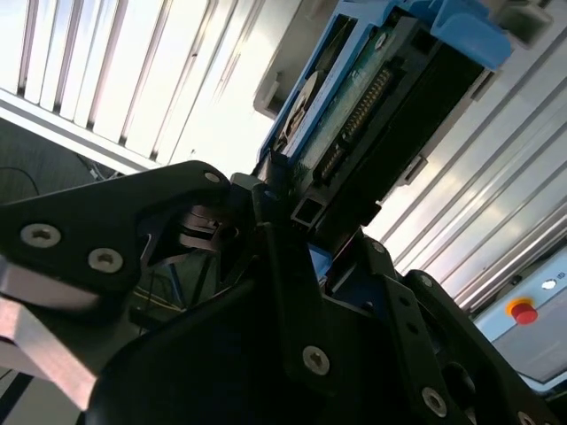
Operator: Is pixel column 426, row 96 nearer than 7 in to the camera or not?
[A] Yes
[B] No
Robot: A
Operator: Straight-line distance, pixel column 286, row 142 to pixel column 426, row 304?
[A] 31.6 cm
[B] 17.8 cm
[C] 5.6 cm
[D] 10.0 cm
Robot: D
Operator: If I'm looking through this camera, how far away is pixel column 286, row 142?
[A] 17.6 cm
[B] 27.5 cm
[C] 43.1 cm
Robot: A
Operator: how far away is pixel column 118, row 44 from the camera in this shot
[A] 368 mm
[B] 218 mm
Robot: A
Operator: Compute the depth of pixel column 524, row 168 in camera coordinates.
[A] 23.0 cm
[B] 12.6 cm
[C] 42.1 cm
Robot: C
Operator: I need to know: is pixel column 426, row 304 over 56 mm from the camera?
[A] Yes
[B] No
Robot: A
